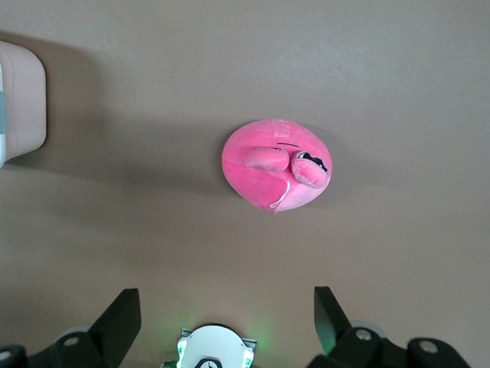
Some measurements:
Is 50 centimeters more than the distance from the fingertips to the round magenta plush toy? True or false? True
